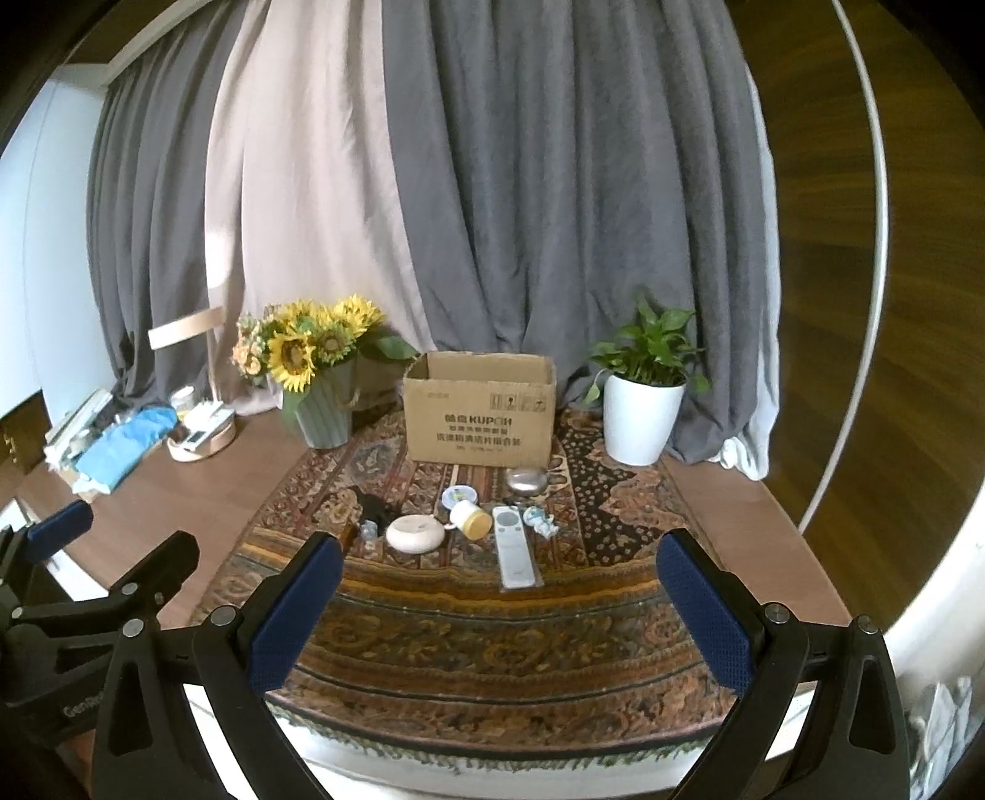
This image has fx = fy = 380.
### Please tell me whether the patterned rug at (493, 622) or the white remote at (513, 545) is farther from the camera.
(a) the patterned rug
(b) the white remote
b

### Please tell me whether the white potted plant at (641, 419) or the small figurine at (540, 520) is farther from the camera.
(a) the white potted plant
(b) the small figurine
a

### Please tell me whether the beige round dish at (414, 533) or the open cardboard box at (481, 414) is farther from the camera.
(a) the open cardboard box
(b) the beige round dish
a

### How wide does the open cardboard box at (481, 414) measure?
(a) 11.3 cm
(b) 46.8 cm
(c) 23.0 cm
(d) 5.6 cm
c

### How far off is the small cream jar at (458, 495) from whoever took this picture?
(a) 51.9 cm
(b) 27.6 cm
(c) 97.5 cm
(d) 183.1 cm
a

